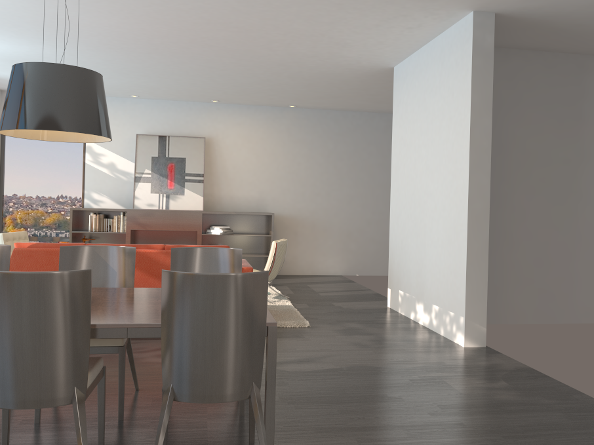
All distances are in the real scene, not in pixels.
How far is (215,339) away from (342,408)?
1481 millimetres

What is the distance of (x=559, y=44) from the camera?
6.35 m

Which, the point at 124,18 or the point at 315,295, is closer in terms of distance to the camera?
the point at 124,18

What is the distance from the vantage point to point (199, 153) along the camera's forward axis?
411 inches

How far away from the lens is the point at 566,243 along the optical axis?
22.1 ft

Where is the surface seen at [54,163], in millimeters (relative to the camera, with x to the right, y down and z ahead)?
(-4269, -1042, 10289)

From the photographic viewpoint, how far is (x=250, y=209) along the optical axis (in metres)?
10.8

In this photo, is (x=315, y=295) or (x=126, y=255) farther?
(x=315, y=295)

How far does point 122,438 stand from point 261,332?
113 centimetres

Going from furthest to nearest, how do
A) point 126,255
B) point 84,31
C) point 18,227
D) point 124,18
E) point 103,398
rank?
point 18,227 → point 84,31 → point 124,18 → point 126,255 → point 103,398

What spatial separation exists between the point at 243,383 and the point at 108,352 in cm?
115

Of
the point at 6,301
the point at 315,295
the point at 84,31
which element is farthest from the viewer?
the point at 315,295

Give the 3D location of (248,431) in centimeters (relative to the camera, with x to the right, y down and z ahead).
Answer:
(-27, 117, 328)

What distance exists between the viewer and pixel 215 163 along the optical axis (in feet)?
35.0

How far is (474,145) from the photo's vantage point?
5.40 meters

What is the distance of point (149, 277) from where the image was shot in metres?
5.84

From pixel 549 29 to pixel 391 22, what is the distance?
5.28ft

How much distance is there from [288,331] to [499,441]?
2990 mm

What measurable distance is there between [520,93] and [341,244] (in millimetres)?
5197

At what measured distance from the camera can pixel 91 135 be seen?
339cm

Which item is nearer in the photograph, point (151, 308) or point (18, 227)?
point (151, 308)

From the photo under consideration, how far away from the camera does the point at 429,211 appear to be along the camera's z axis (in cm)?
630

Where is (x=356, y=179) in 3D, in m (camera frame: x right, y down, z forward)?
(1.15, -0.83, 11.13)
